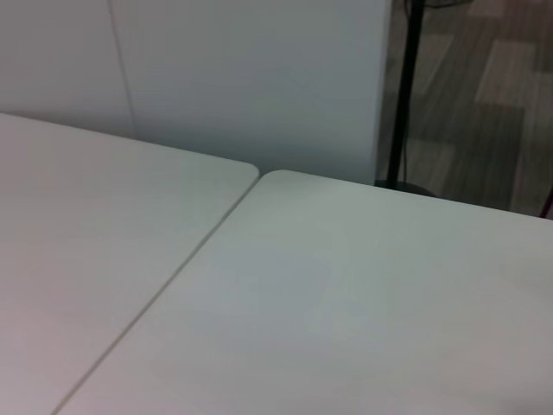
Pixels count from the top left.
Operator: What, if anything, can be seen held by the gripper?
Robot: Nothing; no gripper is clearly visible.
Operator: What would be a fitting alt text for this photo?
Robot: Two white tabletops pushed together beside a pale partition, with a patterned floor and a black pole behind.
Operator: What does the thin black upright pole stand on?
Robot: The pole stands on a dark round base on the floor.
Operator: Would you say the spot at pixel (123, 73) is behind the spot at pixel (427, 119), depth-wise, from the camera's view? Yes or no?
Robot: No
